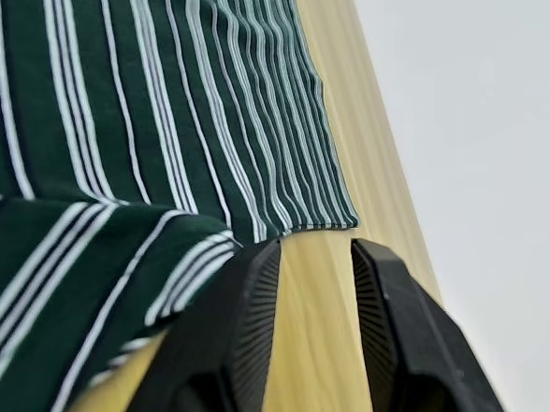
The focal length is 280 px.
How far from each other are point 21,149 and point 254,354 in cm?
12.4

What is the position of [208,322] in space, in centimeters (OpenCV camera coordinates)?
(-1.5, 2.6, 6.2)

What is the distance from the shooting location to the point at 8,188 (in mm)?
113

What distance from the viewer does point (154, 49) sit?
0.595ft

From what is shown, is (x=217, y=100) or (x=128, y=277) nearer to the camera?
(x=128, y=277)

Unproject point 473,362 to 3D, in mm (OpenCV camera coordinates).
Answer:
(39, 31, 52)

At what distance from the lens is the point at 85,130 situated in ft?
0.462

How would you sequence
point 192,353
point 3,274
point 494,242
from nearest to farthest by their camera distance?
point 192,353, point 3,274, point 494,242

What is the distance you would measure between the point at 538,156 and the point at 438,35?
305 mm

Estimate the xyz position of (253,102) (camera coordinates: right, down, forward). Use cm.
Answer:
(-1.9, -9.1, 25.6)

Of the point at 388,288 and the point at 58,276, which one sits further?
the point at 58,276

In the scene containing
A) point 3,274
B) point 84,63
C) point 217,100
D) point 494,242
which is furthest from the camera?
point 494,242

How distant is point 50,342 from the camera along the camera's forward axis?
10.2 cm

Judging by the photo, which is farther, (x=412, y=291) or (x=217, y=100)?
(x=217, y=100)

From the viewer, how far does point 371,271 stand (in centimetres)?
7.1

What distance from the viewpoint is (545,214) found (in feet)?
1.607

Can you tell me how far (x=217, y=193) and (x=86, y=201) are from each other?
72 millimetres

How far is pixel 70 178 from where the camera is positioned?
0.130m

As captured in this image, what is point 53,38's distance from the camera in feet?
0.454

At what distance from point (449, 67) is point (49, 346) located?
0.713m

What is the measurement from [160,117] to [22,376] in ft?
0.441

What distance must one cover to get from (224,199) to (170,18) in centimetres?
12.5

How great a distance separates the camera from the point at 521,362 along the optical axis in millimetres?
507
